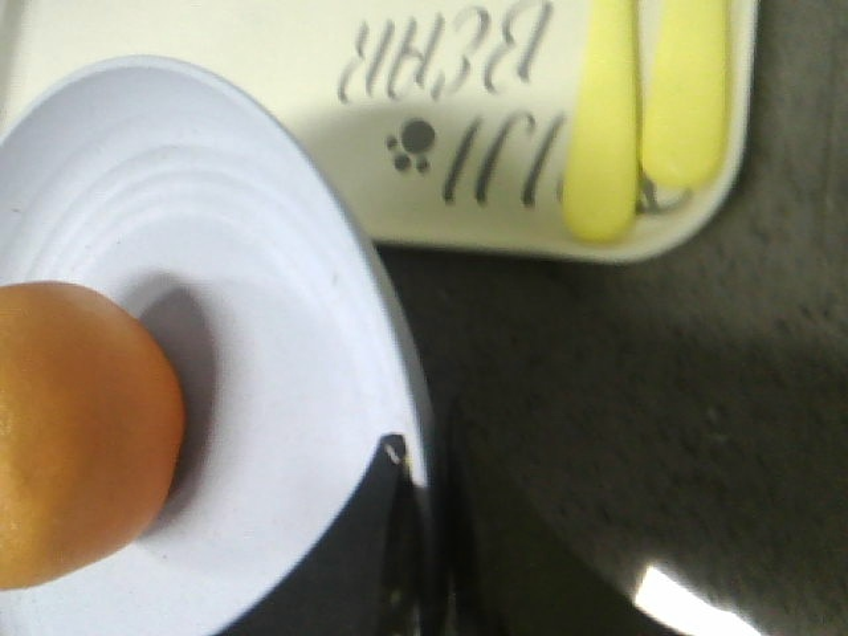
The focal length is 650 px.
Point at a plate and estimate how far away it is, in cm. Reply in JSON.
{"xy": [154, 191], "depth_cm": 18.0}
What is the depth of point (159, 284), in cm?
18.3
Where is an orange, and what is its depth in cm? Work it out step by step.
Location: (93, 420)
Opposite edges: (92, 290), (92, 562)
Apparent span = 562 − 290 = 272 px
True span ≈ 6.4 cm
Depth = focal length × true span / apparent span = 650 × 6.4 / 272 = 15.3 cm
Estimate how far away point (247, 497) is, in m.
0.158
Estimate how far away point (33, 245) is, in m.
0.205
